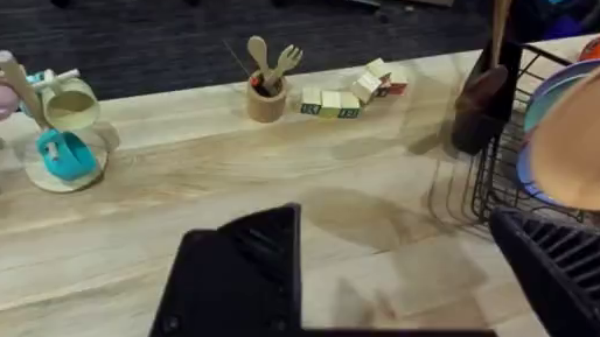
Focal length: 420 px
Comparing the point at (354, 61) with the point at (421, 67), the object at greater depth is the point at (354, 61).
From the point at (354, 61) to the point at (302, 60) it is 23.0 cm.
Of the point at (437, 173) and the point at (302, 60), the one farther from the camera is the point at (302, 60).
